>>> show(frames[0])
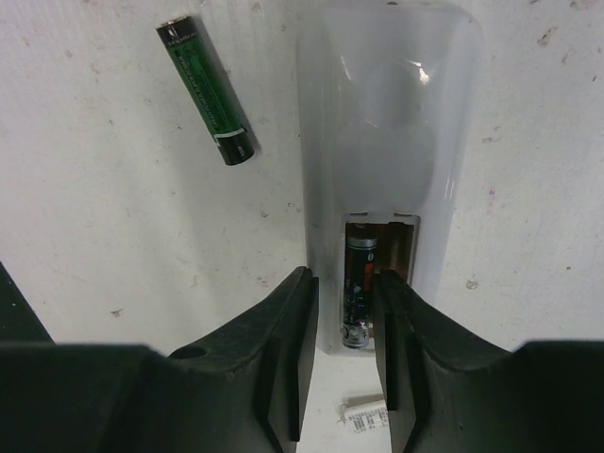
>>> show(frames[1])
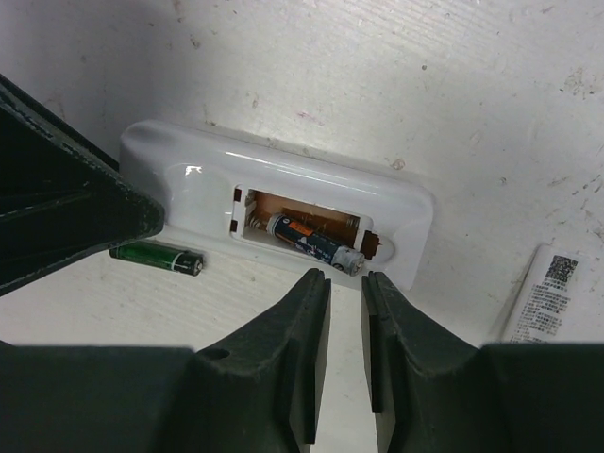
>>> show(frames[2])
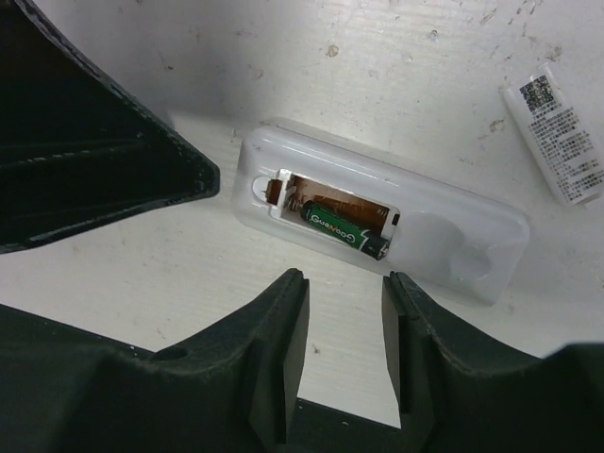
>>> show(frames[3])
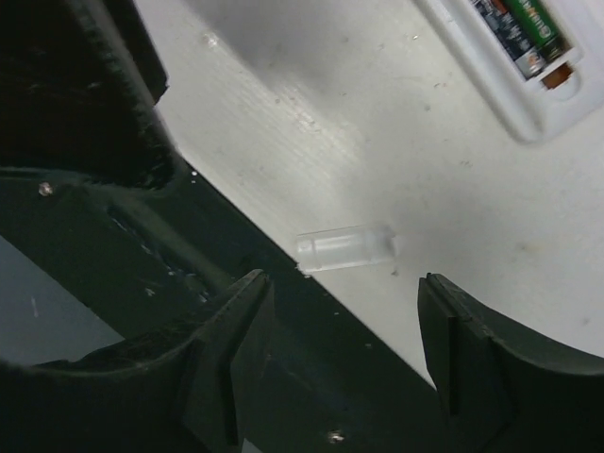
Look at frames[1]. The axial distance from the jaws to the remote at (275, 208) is 3 centimetres.
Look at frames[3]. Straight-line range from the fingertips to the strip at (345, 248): 8 centimetres.
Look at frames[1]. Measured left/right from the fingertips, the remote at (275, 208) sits 3 centimetres left.
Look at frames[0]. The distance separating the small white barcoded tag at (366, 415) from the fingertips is 11 centimetres.
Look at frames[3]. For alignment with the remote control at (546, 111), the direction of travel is right.
